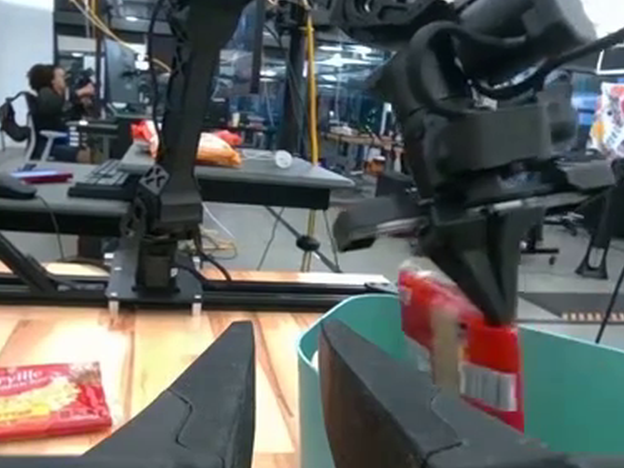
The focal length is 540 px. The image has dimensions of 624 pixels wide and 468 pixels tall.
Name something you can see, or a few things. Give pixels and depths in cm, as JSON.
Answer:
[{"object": "popcorn bag", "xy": [463, 345], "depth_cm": 36.8}]

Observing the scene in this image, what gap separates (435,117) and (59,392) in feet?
1.254

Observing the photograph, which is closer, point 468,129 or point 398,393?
point 398,393

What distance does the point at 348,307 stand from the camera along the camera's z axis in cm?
44.7

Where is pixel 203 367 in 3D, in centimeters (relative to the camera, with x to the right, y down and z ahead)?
(-1.6, 2.0, 8.0)

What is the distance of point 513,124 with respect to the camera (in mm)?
334

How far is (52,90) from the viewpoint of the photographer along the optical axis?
12.124 ft

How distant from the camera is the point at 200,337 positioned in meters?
0.620

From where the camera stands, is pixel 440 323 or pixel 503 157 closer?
pixel 503 157

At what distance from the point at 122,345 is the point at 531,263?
4.401 metres

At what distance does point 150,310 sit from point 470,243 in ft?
1.478

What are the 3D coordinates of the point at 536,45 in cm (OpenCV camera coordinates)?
(13.4, -11.3, 34.7)

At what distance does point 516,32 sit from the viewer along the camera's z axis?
353 mm

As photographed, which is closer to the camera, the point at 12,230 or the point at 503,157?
the point at 503,157

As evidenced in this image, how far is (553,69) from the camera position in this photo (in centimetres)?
35.6

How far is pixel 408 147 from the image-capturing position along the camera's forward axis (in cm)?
37.5

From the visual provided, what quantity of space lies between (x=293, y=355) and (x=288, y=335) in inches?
2.17

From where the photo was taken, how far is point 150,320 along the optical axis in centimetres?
64.4
